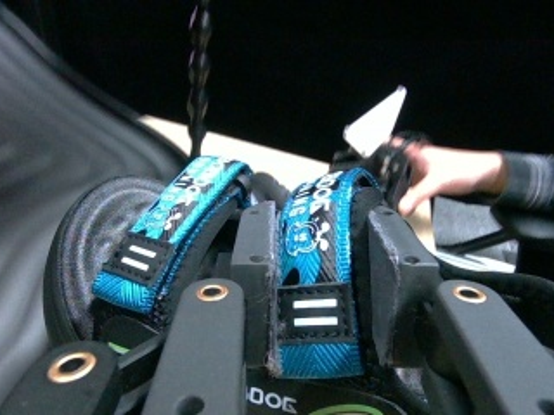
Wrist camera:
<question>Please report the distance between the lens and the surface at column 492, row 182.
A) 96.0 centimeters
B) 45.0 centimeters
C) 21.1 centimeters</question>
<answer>B</answer>
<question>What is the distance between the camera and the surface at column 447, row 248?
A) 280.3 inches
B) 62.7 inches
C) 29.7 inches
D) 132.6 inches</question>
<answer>B</answer>
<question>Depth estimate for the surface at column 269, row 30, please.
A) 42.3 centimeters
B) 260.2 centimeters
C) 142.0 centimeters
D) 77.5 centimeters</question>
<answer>C</answer>
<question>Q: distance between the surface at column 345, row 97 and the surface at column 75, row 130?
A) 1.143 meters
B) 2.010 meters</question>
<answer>A</answer>
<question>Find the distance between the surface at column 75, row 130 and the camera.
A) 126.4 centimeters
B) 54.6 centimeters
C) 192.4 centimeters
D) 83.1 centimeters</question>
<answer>B</answer>
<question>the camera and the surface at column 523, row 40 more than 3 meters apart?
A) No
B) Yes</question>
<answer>A</answer>
